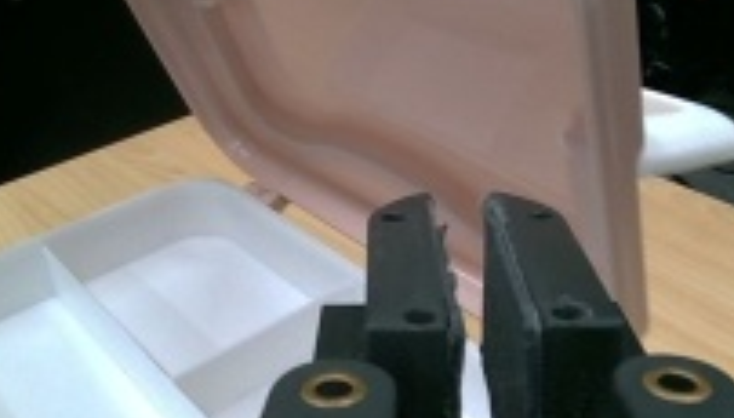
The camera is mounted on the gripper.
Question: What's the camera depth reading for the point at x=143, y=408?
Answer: 0.268 metres

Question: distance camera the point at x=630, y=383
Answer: 0.068 metres

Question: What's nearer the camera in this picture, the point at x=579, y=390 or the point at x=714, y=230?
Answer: the point at x=579, y=390

